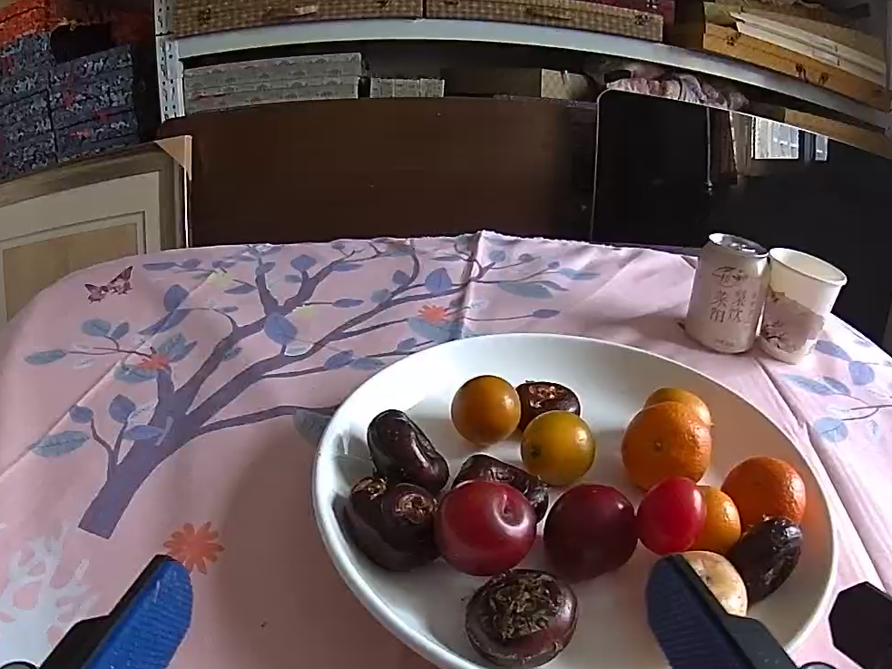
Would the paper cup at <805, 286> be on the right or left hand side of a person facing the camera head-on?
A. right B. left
B. left
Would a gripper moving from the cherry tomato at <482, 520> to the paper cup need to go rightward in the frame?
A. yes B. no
A. yes
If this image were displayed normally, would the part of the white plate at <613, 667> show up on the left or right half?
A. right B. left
A. right
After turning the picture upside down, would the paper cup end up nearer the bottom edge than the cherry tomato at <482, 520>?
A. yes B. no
A. yes
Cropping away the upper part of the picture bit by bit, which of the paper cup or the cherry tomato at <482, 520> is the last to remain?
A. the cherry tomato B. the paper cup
A. the cherry tomato
